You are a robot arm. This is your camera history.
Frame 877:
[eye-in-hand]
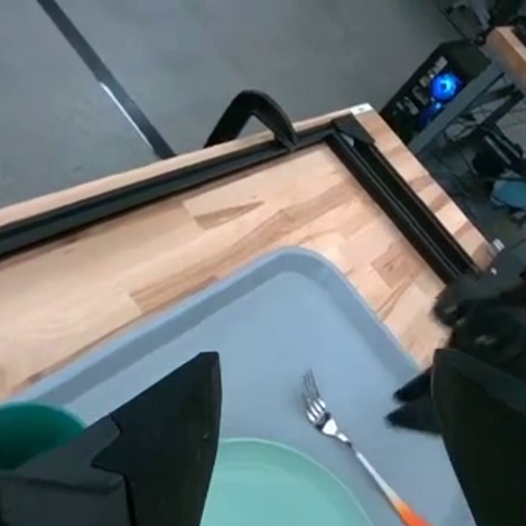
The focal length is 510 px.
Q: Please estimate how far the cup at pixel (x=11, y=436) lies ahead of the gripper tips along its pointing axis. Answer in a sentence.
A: Depth-wise, along the approach, the cup at pixel (x=11, y=436) lies in front of the fingers by 0.136 m.
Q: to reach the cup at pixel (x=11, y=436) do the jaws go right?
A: no
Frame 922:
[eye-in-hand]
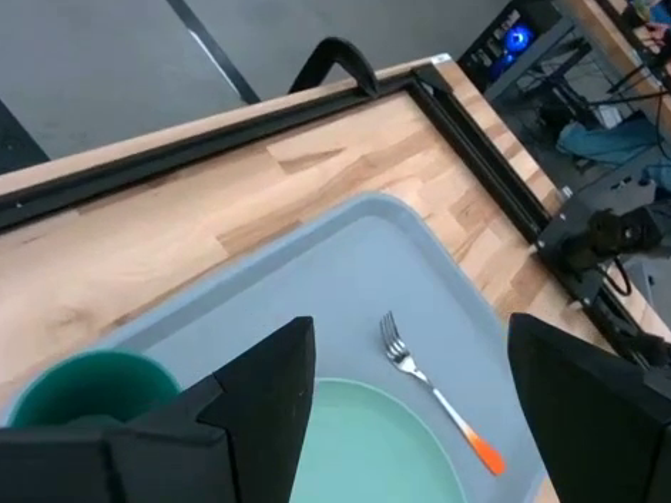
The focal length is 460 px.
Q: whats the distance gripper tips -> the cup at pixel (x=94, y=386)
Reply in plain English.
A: Distance from the fingertips to the cup at pixel (x=94, y=386): 0.227 m.
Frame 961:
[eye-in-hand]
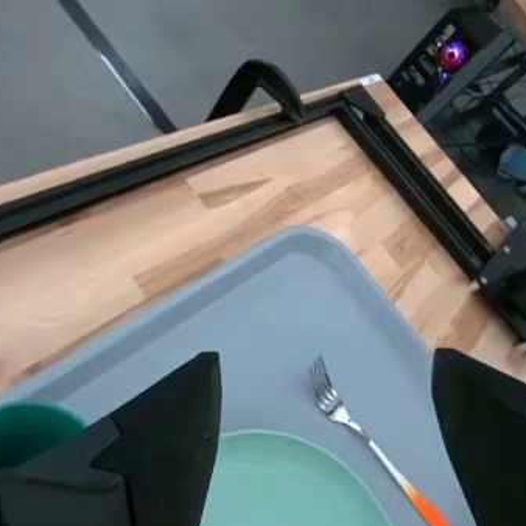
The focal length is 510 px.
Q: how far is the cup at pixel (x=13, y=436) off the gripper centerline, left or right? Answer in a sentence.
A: Laterally, the cup at pixel (x=13, y=436) lies away from the gripper tips by 0.150 m left.
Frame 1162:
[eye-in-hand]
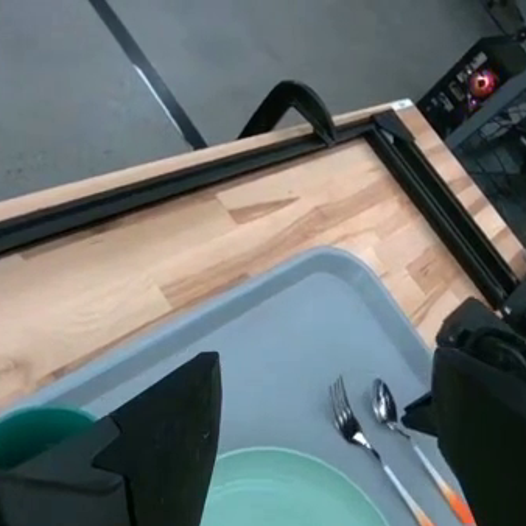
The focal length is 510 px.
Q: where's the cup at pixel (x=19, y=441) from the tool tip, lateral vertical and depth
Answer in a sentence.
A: Your fingertips get to the cup at pixel (x=19, y=441) if you move the hand 0.145 m left, 0.108 m down and 0.119 m forward.
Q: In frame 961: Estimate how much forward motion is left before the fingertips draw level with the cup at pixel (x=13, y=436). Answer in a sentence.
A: Along the gripper's pointing direction, the cup at pixel (x=13, y=436) lies ahead of the fingertips by 0.122 m.
